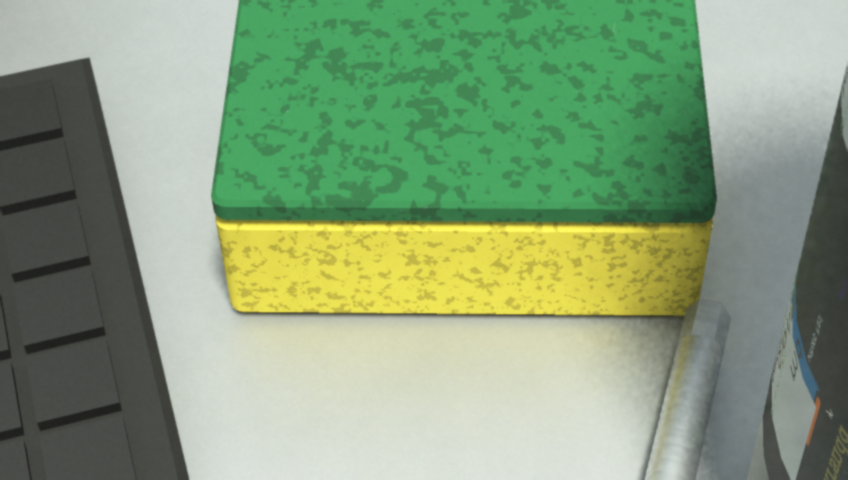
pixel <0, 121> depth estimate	371mm
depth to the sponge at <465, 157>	334mm
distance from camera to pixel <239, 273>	345mm
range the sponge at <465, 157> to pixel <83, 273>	82mm
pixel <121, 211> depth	359mm
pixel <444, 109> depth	342mm
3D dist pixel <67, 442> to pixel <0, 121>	88mm
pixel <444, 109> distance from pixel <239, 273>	54mm
